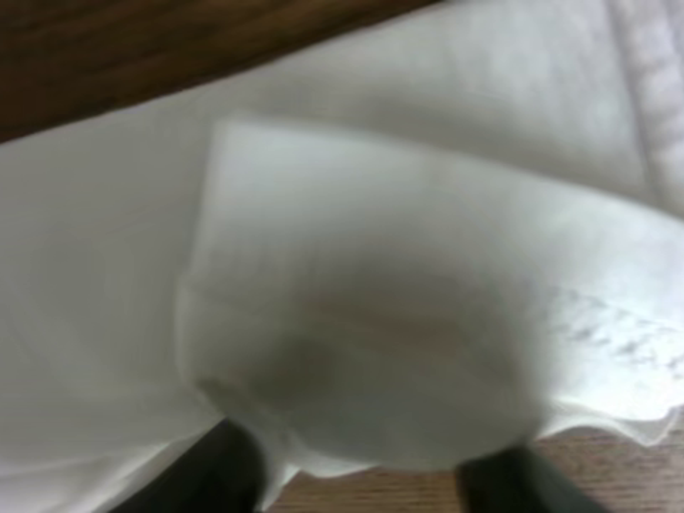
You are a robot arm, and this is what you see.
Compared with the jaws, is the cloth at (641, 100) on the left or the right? right
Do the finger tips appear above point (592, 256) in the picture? no
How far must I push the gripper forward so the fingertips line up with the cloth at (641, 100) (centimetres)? 1.0
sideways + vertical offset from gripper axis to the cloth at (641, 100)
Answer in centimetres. right: 4.8; up: 6.3
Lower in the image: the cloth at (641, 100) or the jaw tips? the jaw tips
